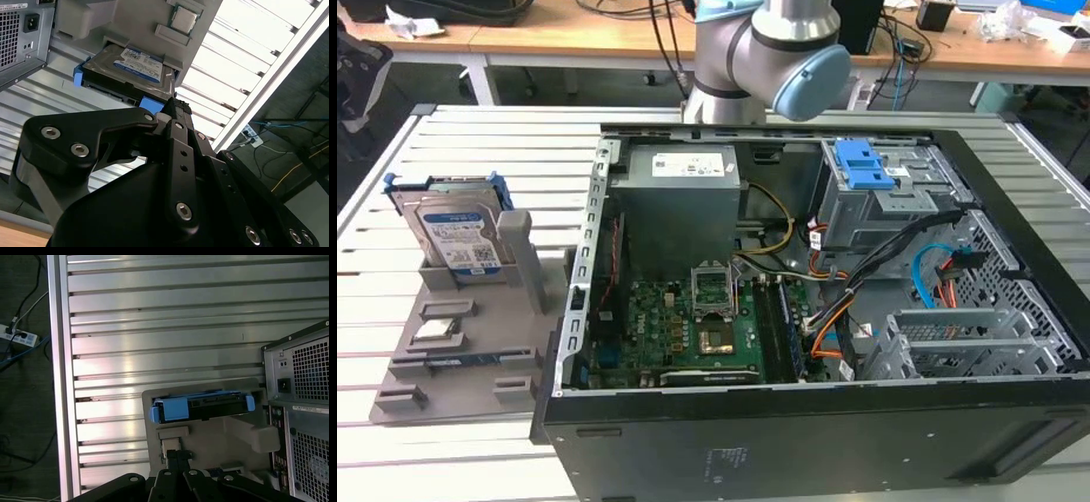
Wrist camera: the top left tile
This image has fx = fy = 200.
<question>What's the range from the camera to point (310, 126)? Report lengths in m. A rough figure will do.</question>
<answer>about 1.31 m</answer>
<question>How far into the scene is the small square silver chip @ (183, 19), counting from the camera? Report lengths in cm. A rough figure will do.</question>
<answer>about 30 cm</answer>
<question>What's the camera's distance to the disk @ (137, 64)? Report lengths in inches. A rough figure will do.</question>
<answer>about 11 in</answer>
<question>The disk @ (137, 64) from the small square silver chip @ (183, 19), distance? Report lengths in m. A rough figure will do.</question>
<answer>about 0.11 m</answer>
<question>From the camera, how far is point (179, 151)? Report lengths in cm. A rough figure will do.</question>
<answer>about 9 cm</answer>
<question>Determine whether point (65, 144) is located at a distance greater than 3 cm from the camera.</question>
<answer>yes</answer>
